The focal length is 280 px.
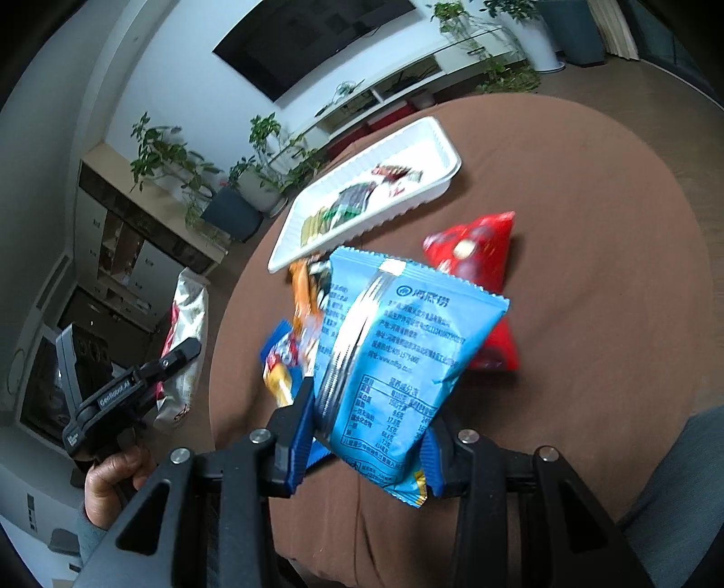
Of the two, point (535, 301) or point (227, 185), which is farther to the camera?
point (227, 185)

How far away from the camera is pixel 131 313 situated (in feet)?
12.319

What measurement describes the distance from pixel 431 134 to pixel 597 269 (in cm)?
30.6

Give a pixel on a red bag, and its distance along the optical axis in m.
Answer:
(475,244), 0.164 m

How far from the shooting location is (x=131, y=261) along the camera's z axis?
289.5cm

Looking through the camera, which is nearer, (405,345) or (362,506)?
(405,345)

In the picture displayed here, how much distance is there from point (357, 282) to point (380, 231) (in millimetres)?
231

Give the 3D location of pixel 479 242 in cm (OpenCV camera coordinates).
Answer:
(7.5, -4.6, 16.4)

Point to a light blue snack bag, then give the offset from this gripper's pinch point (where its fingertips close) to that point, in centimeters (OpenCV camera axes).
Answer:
(389,357), offset (0.8, -2.2, -3.7)

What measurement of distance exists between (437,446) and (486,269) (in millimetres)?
126

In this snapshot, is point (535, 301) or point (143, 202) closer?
point (535, 301)

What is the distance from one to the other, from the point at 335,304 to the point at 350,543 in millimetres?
181

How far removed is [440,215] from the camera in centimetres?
26.5

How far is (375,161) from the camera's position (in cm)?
41.0

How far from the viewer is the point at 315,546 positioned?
0.172 meters

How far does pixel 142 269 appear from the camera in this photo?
3018mm

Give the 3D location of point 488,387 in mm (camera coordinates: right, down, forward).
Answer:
(81, 48, 163)

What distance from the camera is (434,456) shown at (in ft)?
0.250

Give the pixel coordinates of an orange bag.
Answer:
(303, 289)

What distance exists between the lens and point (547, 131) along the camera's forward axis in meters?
0.215
